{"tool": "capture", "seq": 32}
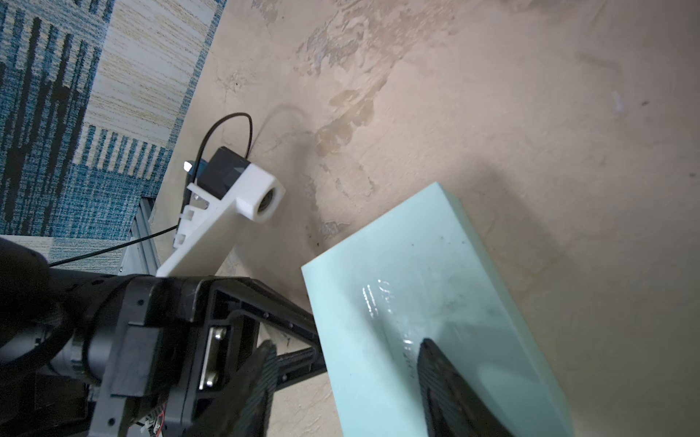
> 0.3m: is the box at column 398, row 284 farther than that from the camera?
No.
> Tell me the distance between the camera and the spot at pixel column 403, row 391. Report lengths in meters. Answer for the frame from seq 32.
0.108m.
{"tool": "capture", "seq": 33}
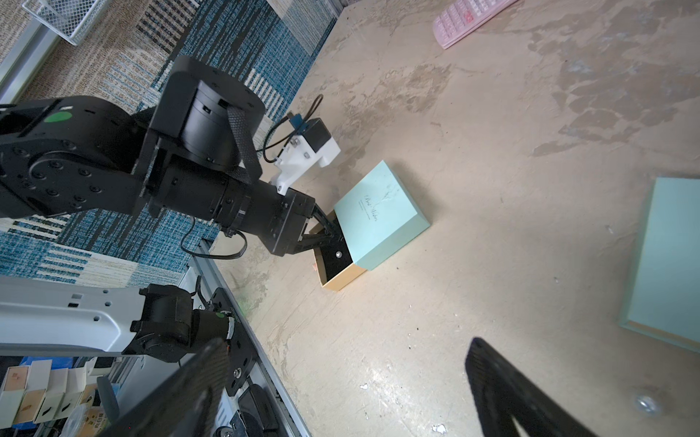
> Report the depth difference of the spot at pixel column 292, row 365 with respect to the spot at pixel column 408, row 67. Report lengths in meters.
-0.078m.
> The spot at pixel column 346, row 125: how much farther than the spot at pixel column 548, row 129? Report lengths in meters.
0.216m.
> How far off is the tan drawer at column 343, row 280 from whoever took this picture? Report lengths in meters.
0.322m.
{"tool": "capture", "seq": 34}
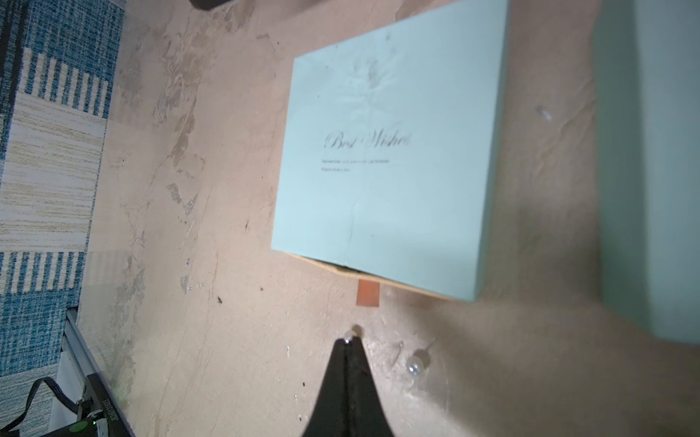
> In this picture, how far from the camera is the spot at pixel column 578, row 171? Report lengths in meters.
0.090m.
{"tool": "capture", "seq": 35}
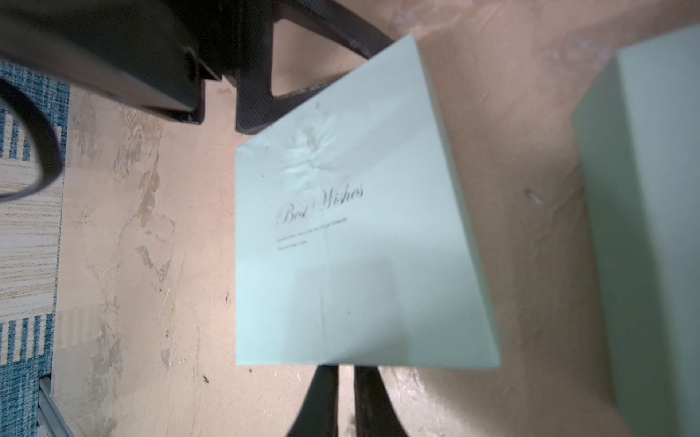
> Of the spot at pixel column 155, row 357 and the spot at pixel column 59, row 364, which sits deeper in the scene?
The spot at pixel column 59, row 364.
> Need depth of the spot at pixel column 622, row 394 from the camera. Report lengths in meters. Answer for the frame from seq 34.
0.080m.
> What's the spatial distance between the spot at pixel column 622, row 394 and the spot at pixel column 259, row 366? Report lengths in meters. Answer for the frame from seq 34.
0.184m.
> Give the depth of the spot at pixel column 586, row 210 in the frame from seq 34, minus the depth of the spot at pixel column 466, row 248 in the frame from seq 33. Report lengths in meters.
-0.168m.
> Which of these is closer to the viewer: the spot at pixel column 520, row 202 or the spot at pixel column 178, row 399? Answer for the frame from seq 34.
The spot at pixel column 520, row 202.
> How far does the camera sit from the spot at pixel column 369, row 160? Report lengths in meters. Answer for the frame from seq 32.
0.175m.
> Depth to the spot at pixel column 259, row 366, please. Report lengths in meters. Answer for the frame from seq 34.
0.174m.
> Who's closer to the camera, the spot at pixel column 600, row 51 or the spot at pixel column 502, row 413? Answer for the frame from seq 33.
The spot at pixel column 502, row 413.
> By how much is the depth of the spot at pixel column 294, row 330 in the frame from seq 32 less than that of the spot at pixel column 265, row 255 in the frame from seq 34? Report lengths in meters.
0.035m.
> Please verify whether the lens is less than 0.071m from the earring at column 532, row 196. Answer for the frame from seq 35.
No.
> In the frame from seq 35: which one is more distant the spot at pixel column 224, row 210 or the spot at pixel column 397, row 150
The spot at pixel column 224, row 210.
